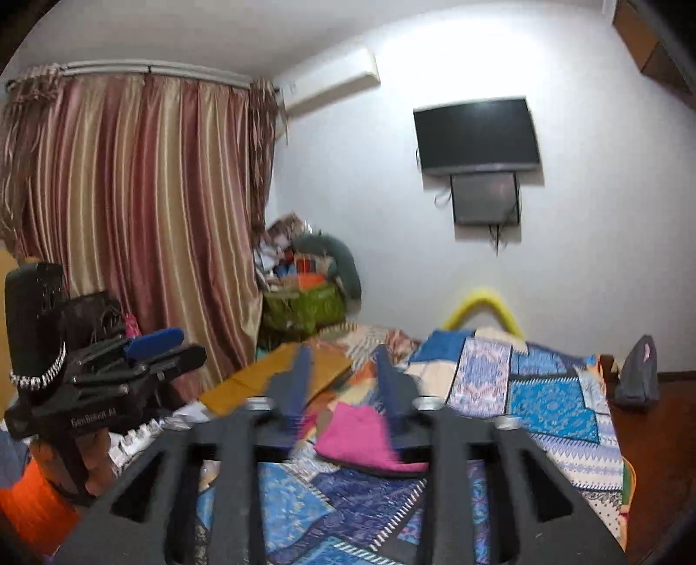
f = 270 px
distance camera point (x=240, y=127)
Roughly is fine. approximately 1.9 metres
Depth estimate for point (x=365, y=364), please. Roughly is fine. approximately 1.1 metres
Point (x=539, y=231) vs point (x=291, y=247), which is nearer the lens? point (x=539, y=231)
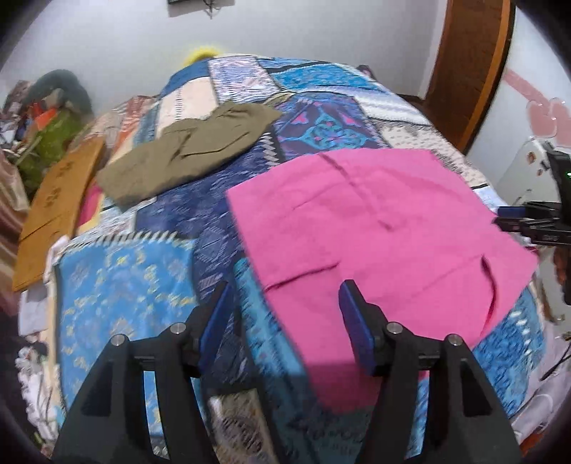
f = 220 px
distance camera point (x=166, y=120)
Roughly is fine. approximately 0.4 metres
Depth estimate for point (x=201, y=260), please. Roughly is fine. approximately 0.2 metres
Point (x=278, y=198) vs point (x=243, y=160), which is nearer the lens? point (x=278, y=198)
